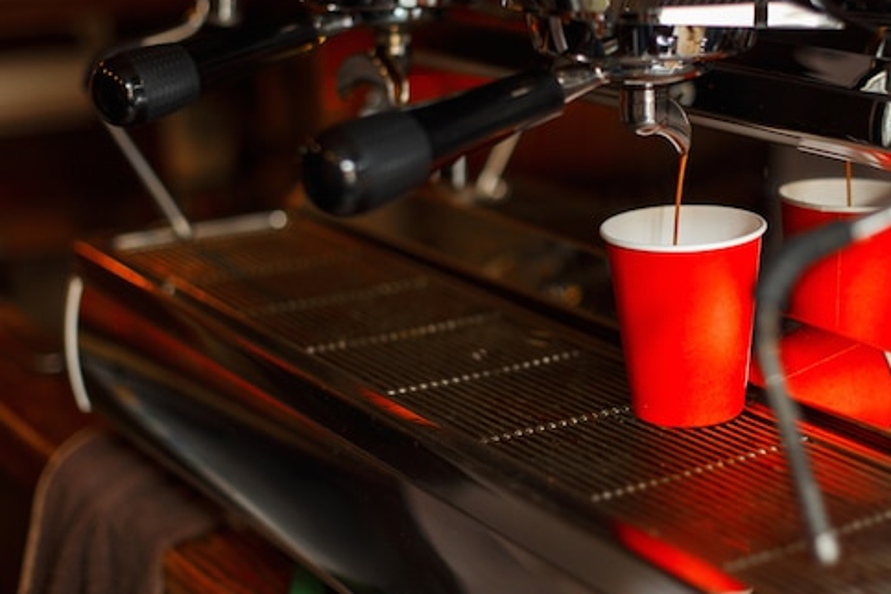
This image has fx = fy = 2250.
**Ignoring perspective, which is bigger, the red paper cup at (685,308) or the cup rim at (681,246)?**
red paper cup

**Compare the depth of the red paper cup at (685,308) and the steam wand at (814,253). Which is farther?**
red paper cup

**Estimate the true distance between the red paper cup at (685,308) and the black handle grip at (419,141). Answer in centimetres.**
16.2

